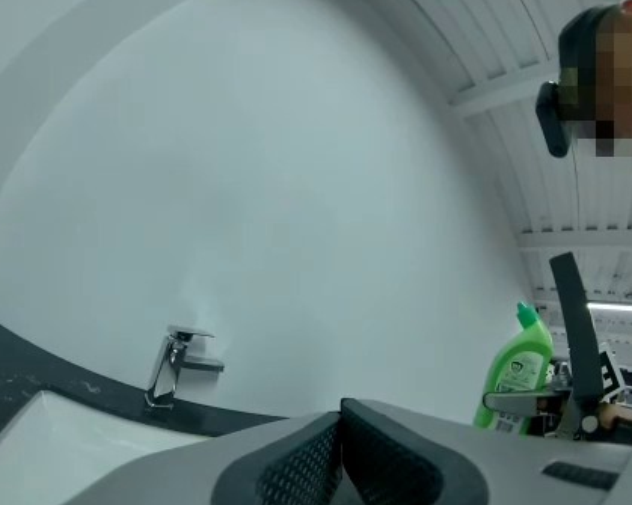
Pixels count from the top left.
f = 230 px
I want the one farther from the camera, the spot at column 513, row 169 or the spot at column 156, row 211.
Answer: spot at column 513, row 169
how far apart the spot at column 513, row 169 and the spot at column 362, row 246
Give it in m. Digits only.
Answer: 1.814
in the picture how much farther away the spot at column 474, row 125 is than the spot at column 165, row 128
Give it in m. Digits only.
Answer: 0.939
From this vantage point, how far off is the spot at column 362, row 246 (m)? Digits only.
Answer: 0.732
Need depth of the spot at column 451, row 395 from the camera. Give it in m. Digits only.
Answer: 1.034
